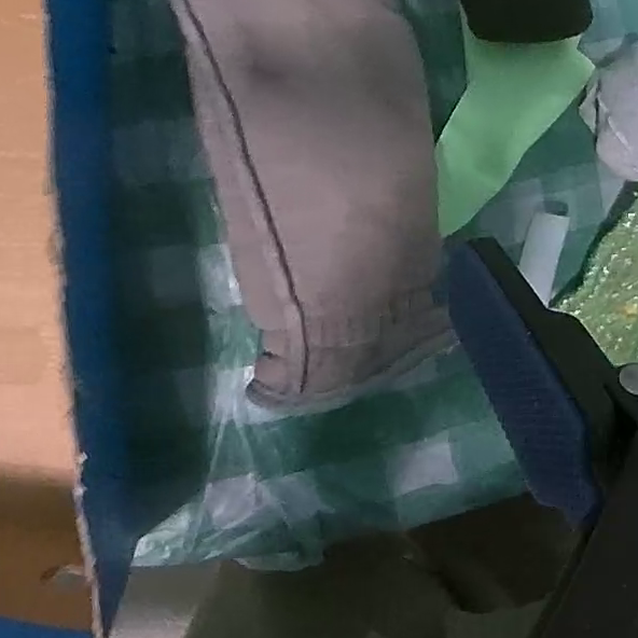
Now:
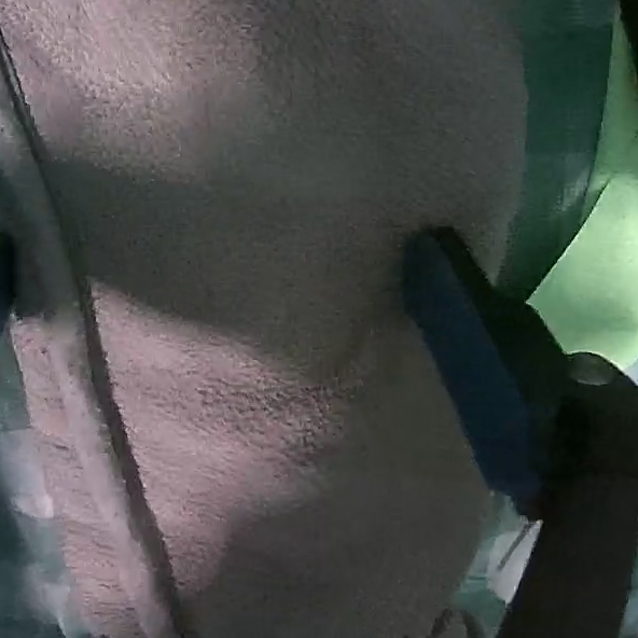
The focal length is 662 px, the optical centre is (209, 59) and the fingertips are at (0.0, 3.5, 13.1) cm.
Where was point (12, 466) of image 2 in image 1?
[208, 274]
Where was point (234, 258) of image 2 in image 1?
[306, 114]
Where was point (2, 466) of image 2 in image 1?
[202, 277]
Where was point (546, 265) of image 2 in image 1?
[454, 124]
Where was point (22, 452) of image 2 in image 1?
[214, 262]
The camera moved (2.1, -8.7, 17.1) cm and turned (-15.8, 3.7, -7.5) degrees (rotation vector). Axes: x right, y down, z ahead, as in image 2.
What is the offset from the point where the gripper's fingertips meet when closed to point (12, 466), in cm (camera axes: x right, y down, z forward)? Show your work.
Same point in image 1: (208, 274)
Lens distortion: too large to triangulate
Estimated depth ≈ 13.8 cm
Right of the camera ≈ -4.9 cm
Down from the camera ≈ 10.2 cm
Offset = (right, down, depth) - fingertips = (-4.9, 10.2, 13.8) - (0.0, 3.5, 13.1) = (-4.9, 6.7, 0.7) cm
Would the fingertips close on that exact spot? no
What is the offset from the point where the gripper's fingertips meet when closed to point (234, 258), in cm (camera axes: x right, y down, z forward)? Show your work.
Same point in image 1: (306, 114)
Lens distortion: small
Corrected for the turn = (306, 114) rotated by (15.8, -3.7, 7.5) degrees = (268, -60)
Disparity in y = -60 - 258 = -318 px
Pixels from centre = -60 - 59 = -119 px
Depth = (focal length × move down - pixels from centre × move ahead) / disparity = (662 × (-8.7) - (-119) × 17.1) / (-318) = (-5759.4 - (-2034.9)) / (-318) = -3724.5 / (-318) = 11.7 cm
Right of the camera = (x - centre x) × depth / focal length = (234 - 209) × 11.7 / 662 = 0.4 cm
Down from the camera = (y - centre y) × depth / focal length = (258 - 59) × 11.7 / 662 = 3.5 cm
Offset = (right, down, depth) - fingertips = (0.4, 3.5, 11.7) - (0.0, 3.5, 13.1) = (0.4, 0.0, -1.4) cm
Would the fingertips close on that exact spot? yes
